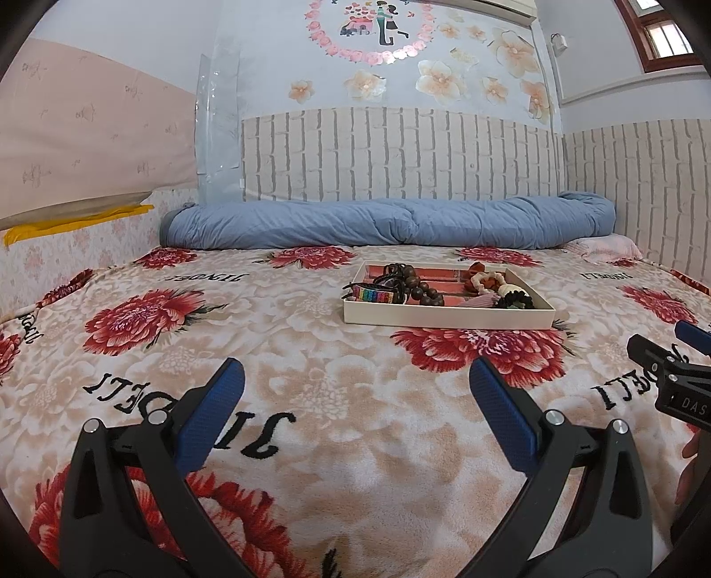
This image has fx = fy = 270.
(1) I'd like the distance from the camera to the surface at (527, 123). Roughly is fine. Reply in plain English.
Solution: The surface at (527, 123) has a depth from the camera of 112 cm.
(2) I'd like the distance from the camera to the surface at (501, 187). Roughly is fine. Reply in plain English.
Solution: The surface at (501, 187) has a depth from the camera of 126 cm.
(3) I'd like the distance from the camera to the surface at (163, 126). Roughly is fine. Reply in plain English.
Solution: The surface at (163, 126) has a depth from the camera of 84 cm.
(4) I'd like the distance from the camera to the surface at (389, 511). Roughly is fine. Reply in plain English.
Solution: The surface at (389, 511) has a depth from the camera of 13 cm.
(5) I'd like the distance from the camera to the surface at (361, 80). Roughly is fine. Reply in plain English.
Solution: The surface at (361, 80) has a depth from the camera of 111 cm.
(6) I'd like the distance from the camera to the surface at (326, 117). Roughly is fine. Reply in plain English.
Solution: The surface at (326, 117) has a depth from the camera of 118 cm.
